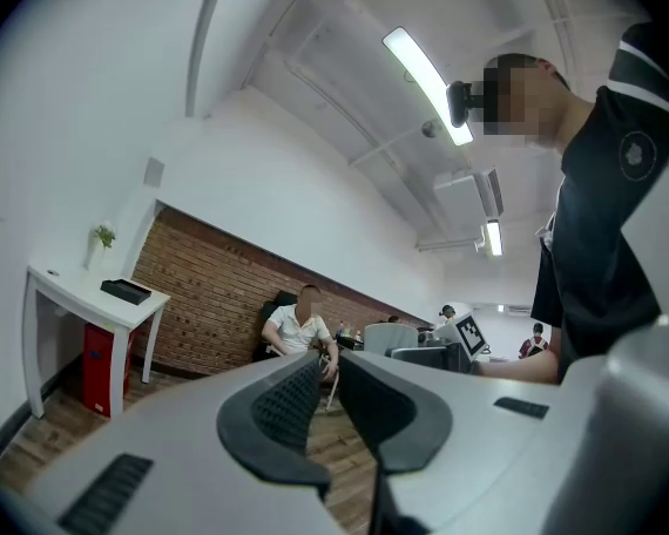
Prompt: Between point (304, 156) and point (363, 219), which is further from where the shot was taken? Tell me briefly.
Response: Between point (304, 156) and point (363, 219), the one that lies farther from the camera is point (363, 219).

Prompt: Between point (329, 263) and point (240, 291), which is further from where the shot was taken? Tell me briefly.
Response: Between point (329, 263) and point (240, 291), the one that lies farther from the camera is point (329, 263).

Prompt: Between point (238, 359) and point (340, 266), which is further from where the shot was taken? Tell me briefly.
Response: Between point (238, 359) and point (340, 266), the one that lies farther from the camera is point (340, 266).

